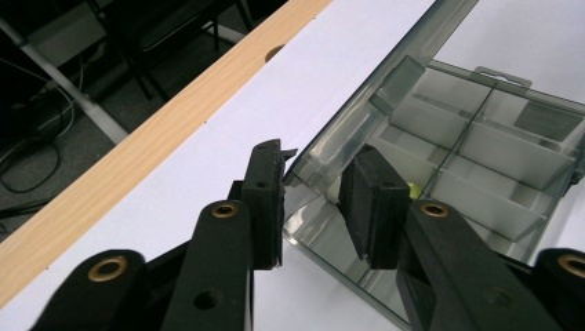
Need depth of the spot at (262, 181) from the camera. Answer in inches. 3.2 inches.
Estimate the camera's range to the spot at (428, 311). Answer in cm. 6.6 centimeters.
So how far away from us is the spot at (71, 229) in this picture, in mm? 313 millimeters.
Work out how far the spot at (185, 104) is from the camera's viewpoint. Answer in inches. 15.3 inches.
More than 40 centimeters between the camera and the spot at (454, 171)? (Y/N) N.
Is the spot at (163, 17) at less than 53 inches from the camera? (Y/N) Y.
